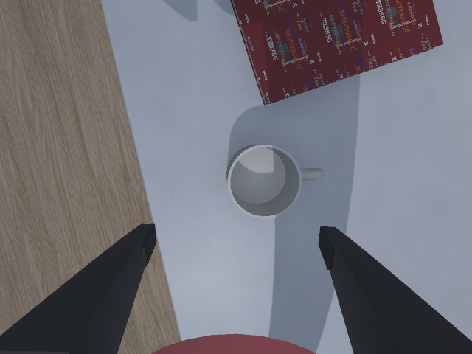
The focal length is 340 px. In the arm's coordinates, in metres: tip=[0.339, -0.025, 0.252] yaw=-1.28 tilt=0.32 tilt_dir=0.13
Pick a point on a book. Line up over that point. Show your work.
Book: pixel (329, 39)
Where the gripper would land: (228, 185)
Offset right in the picture ≈ 0.127 m
Offset up in the picture ≈ 0.178 m
Picture right, in the arm's axes = (cos(yaw), sin(yaw)) = (cos(-1.28), sin(-1.28)) = (0.287, -0.958)
Picture up, in the arm's axes = (-sin(yaw), cos(yaw)) = (0.958, 0.287)
Move = offset right × picture right + offset up × picture up = 0.127 × (0.287, -0.958) + 0.178 × (0.958, 0.287) = (0.207, -0.071) m
Goal = tip + move = (0.339, -0.025) + (0.207, -0.071) = (0.546, -0.096) m
Distance to move = √(0.207² + (-0.071)²) = 0.219 m
Lined up already (within 0.02 m)? 0.219 ≥ 0.02, so no
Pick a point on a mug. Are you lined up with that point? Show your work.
Mug: pixel (266, 180)
Where the gripper would land: (228, 185)
Offset right in the picture ≈ 0.053 m
Offset up in the picture ≈ -0.003 m
Picture right, in the arm's axes = (cos(yaw), sin(yaw)) = (cos(-1.28), sin(-1.28)) = (0.287, -0.958)
Picture up, in the arm's axes = (-sin(yaw), cos(yaw)) = (0.958, 0.287)
Move = offset right × picture right + offset up × picture up = 0.053 × (0.287, -0.958) + (-0.003) × (0.958, 0.287) = (0.012, -0.052) m
Goal = tip + move = (0.339, -0.025) + (0.012, -0.052) = (0.351, -0.077) m
Distance to move = √(0.012² + (-0.052)²) = 0.053 m
Lined up (within 0.02 m)? 0.053 ≥ 0.02, so no
